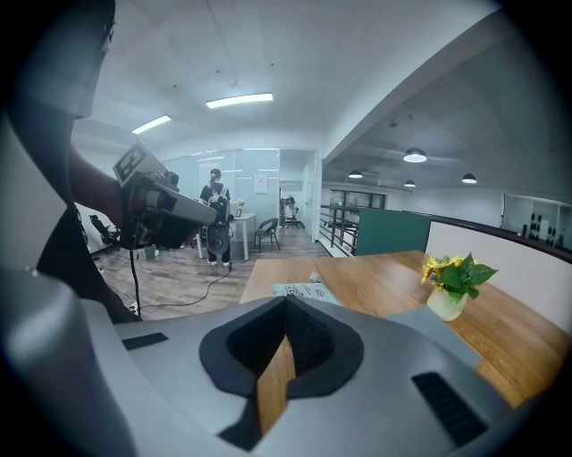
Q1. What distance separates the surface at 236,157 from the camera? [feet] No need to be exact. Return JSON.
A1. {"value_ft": 9}

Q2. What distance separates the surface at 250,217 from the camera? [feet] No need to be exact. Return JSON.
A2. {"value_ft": 7}

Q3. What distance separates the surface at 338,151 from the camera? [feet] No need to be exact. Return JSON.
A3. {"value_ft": 8}

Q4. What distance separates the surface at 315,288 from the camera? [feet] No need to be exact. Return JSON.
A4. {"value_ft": 1}

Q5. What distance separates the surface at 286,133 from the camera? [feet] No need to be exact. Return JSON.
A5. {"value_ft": 9}

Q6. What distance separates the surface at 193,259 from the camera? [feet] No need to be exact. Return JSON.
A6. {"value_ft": 7}

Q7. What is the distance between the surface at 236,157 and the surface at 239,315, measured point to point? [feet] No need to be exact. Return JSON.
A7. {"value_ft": 11}

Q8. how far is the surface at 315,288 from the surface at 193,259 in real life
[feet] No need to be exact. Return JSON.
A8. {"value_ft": 9}

